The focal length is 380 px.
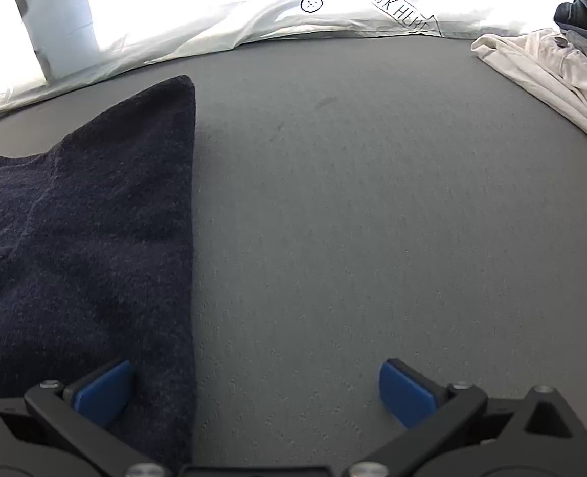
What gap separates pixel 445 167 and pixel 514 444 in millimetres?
218

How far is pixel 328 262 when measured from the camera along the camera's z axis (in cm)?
19.4

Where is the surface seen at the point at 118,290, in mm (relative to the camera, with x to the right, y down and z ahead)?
(-81, 23, 162)

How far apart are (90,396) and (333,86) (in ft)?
1.057

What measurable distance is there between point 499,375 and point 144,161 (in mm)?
231

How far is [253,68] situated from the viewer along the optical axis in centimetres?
37.5

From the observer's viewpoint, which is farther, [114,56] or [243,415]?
[114,56]

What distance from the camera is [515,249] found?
195 mm

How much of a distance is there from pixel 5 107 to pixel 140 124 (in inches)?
13.50

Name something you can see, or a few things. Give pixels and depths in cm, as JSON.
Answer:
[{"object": "dark navy knitted garment", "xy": [58, 242], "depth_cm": 17.5}, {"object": "grey table", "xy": [354, 200], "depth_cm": 22.6}]

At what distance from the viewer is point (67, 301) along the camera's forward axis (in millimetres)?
149

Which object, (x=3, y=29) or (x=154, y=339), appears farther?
(x=3, y=29)

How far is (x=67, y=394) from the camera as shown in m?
0.080

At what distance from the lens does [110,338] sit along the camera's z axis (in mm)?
144

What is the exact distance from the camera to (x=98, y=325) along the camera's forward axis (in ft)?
0.484

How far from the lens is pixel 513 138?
273mm

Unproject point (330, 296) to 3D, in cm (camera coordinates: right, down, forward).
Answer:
(1.8, 2.7, 18.0)

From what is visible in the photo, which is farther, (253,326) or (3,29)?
(3,29)
